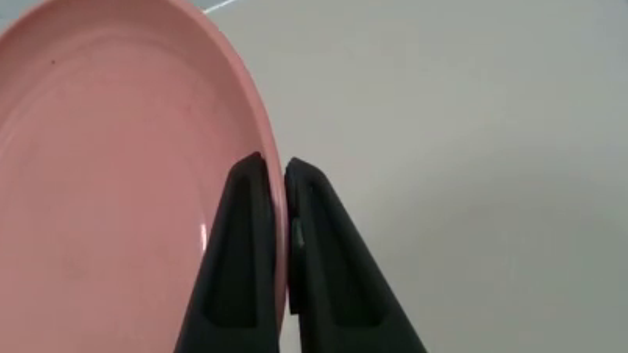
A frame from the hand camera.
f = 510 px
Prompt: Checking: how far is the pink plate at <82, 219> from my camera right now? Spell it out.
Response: One hundred fifty-six millimetres

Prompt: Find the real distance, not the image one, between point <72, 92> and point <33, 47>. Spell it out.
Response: Twenty millimetres

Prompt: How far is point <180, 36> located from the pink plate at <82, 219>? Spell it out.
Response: Sixty-seven millimetres

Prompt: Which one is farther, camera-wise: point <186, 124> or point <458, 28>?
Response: Point <458, 28>

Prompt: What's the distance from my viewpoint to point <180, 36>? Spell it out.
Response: One hundred thirty-eight millimetres

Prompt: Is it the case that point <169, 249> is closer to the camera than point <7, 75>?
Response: Yep

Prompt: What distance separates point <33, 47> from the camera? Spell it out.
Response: One hundred fifty-nine millimetres

